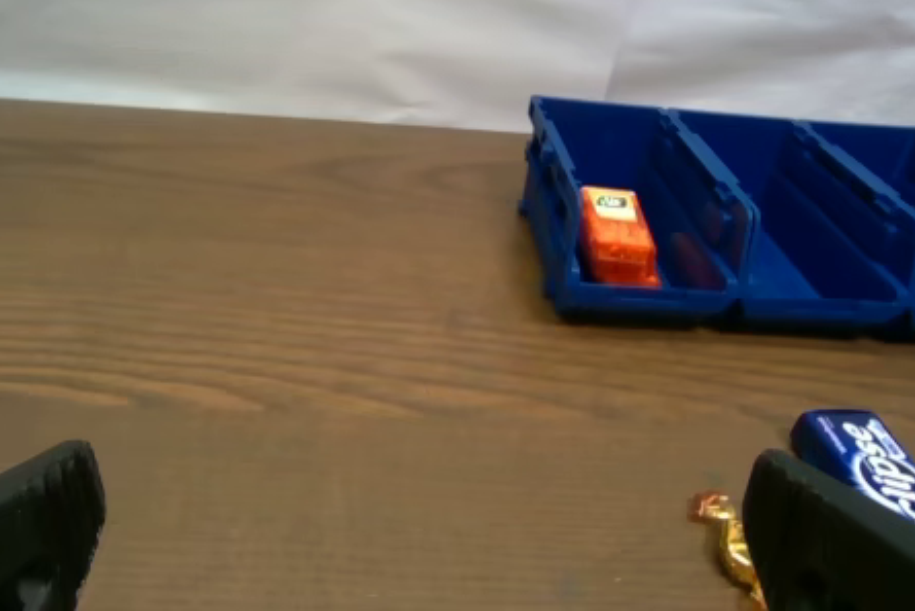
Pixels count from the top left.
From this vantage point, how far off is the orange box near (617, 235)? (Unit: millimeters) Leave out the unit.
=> 395
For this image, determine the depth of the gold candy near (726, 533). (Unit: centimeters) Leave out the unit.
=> 27.6
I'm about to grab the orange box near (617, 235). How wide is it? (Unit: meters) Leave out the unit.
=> 0.042
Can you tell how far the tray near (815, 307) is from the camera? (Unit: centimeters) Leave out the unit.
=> 38.0
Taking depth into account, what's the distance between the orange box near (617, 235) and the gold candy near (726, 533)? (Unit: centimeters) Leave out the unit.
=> 17.4
